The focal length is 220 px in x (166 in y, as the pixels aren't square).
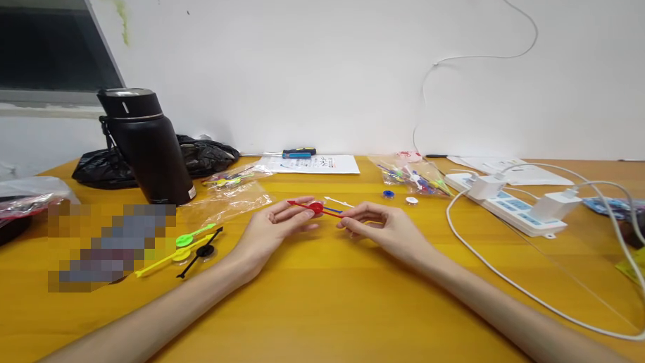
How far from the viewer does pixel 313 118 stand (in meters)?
0.614

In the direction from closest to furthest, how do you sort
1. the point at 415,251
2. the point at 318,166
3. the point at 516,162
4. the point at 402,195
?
the point at 415,251, the point at 402,195, the point at 318,166, the point at 516,162

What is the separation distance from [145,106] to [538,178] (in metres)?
0.908

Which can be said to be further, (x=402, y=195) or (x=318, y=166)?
(x=318, y=166)

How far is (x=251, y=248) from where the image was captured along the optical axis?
0.288m

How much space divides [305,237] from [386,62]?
0.562 metres

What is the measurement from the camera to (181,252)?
329 millimetres

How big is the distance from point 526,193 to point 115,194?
884mm

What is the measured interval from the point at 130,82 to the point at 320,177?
584 mm

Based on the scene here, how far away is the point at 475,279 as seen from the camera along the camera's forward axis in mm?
274

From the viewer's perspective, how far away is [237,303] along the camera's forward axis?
0.289 metres

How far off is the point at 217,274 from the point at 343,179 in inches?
14.99

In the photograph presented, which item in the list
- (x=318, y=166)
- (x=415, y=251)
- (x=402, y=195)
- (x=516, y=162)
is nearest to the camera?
(x=415, y=251)

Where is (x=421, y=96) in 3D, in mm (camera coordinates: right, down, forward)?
(265, -304, 563)

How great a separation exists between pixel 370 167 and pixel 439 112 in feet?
0.945

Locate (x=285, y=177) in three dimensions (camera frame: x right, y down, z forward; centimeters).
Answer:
(-9.3, -1.6, 56.0)

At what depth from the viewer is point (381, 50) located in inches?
19.07

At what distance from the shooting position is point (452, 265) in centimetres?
28.8

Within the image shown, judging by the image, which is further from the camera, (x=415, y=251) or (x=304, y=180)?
(x=304, y=180)

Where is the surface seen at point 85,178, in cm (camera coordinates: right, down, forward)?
(-51.1, -1.1, 46.8)

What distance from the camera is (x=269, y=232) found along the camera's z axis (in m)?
0.311

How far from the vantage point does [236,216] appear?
0.399 meters

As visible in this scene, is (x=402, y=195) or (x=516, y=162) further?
(x=516, y=162)
